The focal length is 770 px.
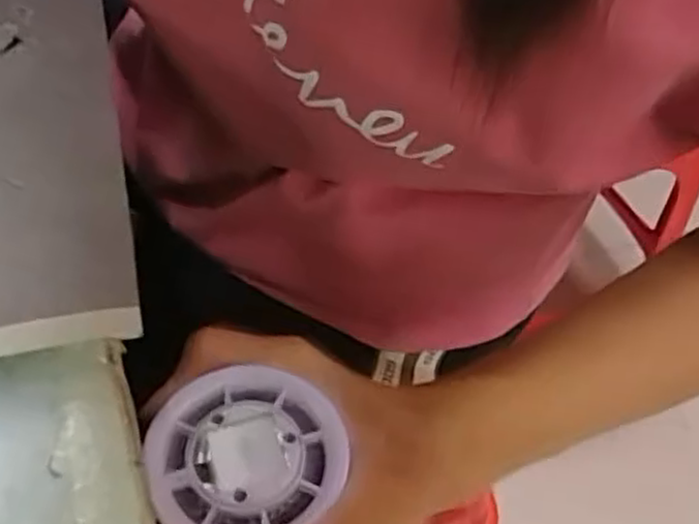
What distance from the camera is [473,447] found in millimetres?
279

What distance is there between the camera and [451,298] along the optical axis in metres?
0.417

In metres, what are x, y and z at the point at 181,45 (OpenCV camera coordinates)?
(-0.075, -0.097, 0.347)

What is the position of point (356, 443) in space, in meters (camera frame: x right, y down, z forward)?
(0.002, 0.053, 0.221)

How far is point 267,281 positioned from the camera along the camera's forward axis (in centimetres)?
40.2

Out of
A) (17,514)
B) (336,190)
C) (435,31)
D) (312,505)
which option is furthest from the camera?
(336,190)

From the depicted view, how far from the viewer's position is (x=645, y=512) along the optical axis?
100.8 cm

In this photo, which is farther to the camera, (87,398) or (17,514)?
(87,398)

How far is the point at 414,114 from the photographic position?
0.268 m

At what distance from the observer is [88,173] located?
10.30 inches

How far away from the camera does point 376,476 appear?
8.51 inches

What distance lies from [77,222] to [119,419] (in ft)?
0.226

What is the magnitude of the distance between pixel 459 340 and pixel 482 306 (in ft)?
0.078

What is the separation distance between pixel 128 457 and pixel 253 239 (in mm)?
202

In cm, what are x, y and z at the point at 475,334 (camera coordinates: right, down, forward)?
(7.1, 4.1, 43.5)

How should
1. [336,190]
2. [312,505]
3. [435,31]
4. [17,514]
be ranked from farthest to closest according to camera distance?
[336,190] → [435,31] → [312,505] → [17,514]

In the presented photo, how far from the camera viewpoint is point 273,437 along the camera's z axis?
8.64 inches

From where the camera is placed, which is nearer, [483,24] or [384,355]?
[483,24]

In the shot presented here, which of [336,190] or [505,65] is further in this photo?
[336,190]

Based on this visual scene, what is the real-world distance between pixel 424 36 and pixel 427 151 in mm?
58

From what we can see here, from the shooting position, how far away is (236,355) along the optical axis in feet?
0.792

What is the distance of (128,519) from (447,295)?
0.252 metres

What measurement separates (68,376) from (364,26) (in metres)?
0.143
